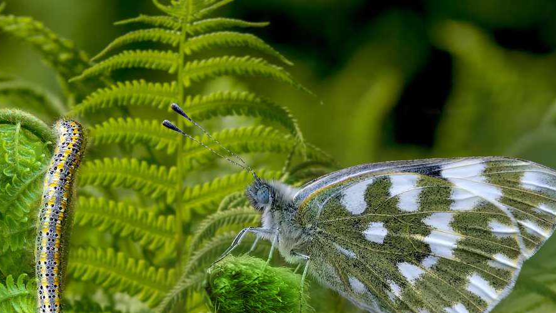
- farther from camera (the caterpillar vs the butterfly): the butterfly
